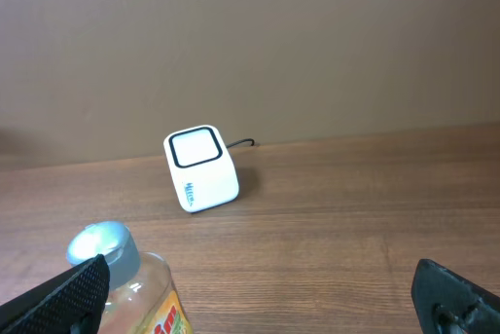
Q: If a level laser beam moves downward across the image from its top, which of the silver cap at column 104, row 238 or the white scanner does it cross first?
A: The white scanner
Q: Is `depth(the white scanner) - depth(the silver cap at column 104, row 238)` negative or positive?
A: Positive
